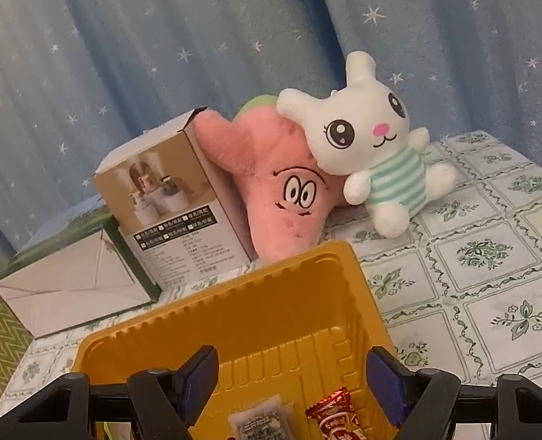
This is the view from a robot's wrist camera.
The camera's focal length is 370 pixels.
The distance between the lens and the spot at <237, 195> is 45.9 cm.
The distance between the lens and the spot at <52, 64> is 68.0 cm.
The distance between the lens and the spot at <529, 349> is 21.2 cm.
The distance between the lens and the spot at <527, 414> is 6.5 cm.
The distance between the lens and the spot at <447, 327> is 26.2 cm.
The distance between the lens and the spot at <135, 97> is 75.0 cm.
